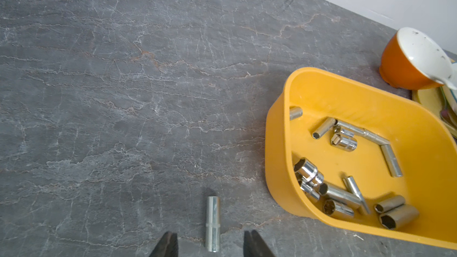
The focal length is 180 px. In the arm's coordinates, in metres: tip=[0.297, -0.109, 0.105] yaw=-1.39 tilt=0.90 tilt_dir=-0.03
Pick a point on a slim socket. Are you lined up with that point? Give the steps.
Slim socket: pixel (213, 223)
Spot straight below the gripper: (184, 228)
Gap right in the image ≈ 0.026 m
Gap up in the image ≈ 0.005 m
Image right, in the arm's axes = (cos(yaw), sin(yaw)) = (cos(-1.39), sin(-1.39)) = (0.180, -0.984)
Image up, in the arm's axes = (-sin(yaw), cos(yaw)) = (0.984, 0.180)
Move = gap right × image right + gap up × image up = 0.026 × (0.180, -0.984) + 0.005 × (0.984, 0.180) = (0.010, -0.025) m
Goal = tip + move = (0.297, -0.109) + (0.010, -0.025) = (0.307, -0.134) m
Length of the move = √(0.010² + (-0.025)²) = 0.027 m
Lined up (within 0.02 m)? 0.027 ≥ 0.02, so no
